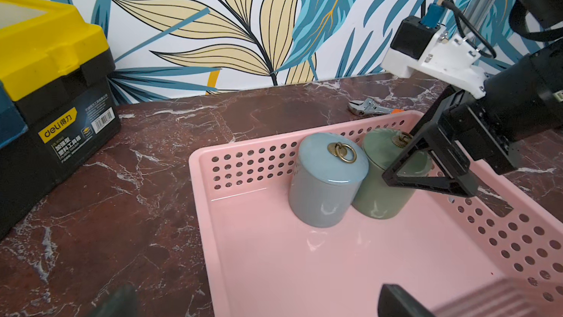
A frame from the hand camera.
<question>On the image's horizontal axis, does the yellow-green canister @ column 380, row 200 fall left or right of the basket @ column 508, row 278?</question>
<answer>left</answer>
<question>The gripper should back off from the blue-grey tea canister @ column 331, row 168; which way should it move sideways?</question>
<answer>left</answer>
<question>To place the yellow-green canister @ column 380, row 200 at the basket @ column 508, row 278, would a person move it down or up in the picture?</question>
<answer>down</answer>
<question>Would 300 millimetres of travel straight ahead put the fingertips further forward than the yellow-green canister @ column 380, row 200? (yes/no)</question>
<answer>yes</answer>
